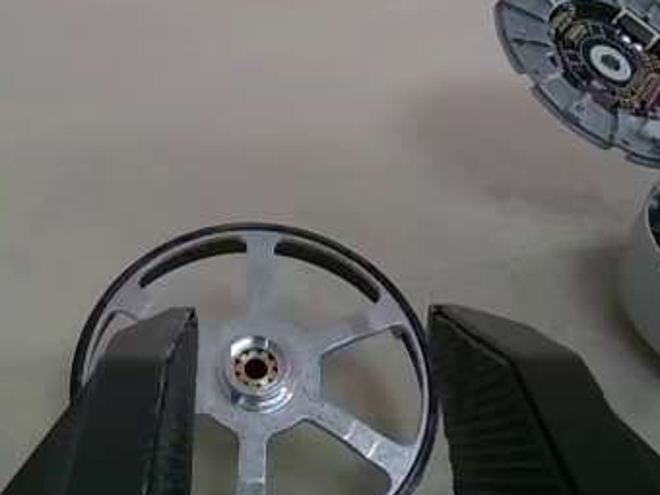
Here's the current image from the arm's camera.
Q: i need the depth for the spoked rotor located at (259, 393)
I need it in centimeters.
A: 16.8 centimeters
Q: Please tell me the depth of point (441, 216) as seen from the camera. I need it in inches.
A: 10.7 inches
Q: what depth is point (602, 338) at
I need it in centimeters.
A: 23.7 centimeters
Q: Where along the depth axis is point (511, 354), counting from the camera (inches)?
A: 3.3 inches
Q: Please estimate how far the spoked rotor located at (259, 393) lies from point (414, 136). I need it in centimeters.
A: 17.0 centimeters
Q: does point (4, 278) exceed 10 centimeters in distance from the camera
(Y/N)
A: Y
